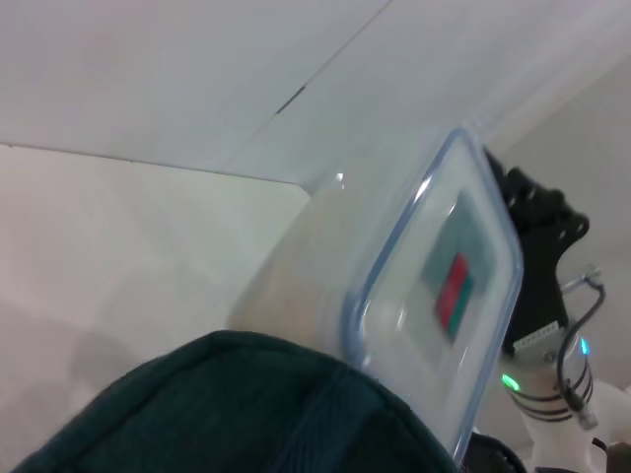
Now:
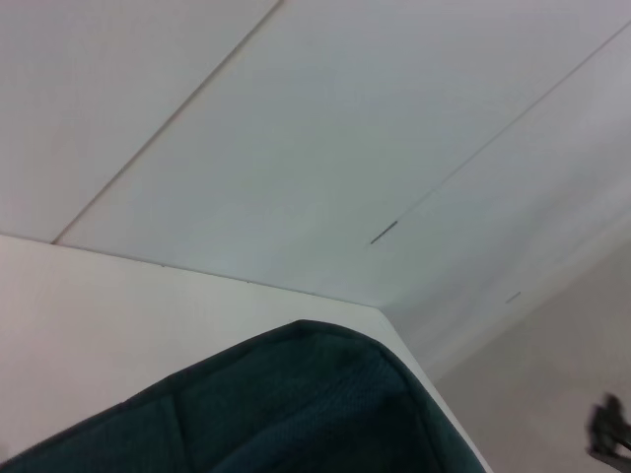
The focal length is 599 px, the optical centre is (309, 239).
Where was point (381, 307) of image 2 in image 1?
[301, 184]
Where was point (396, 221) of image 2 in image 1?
[302, 86]
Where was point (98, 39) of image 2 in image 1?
out of view
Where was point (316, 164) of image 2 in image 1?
[184, 13]
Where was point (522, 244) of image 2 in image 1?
[451, 110]
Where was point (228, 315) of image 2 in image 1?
[101, 201]
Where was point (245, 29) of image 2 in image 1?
out of view
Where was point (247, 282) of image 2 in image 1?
[130, 161]
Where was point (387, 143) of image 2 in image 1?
out of view
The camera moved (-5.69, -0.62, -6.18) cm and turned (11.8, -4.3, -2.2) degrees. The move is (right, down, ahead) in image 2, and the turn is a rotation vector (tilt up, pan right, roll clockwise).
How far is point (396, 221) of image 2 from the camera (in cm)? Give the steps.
In image 1: (302, 86)
Lens distortion: small
Corrected for the turn = (302, 86) rotated by (-11.8, 4.3, 2.2) degrees = (350, 213)
Parallax in x = 350 - 396 = -46 px
Pixels from centre = 350 - 309 = 41 px
Depth = (focal length * move right - pixels from centre * move ahead) / parallax = (599 * (-5.69) - 41 * (-6.18)) / (-46) = (-3408.31 - (-253.38)) / (-46) = -3154.93 / (-46) = 68.6 cm
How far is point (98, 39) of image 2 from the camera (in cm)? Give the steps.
In image 1: out of view, so can't triangulate
Depth by eye ~ 32.4 cm
